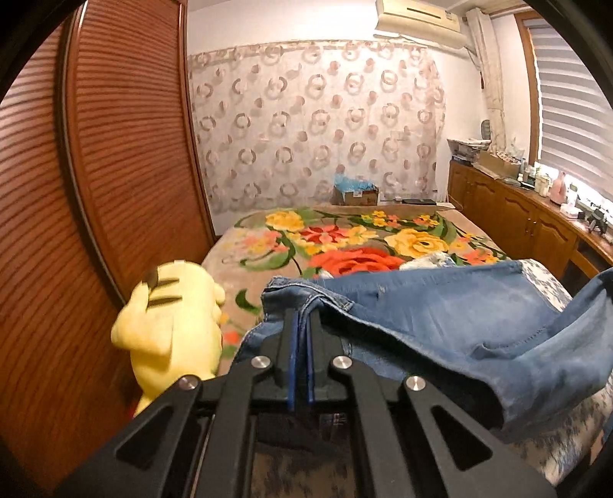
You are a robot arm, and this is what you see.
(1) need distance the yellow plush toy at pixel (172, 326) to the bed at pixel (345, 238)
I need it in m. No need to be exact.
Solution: 0.91 m.
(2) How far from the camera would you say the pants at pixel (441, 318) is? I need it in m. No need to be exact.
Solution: 0.32 m.
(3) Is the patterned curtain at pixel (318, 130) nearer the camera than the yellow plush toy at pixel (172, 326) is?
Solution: No.
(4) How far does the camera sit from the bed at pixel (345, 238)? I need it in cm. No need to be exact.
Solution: 115 cm.
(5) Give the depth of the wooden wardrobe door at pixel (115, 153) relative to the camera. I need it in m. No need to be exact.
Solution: 0.48 m.
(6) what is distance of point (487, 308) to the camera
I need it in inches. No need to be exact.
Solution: 12 in.
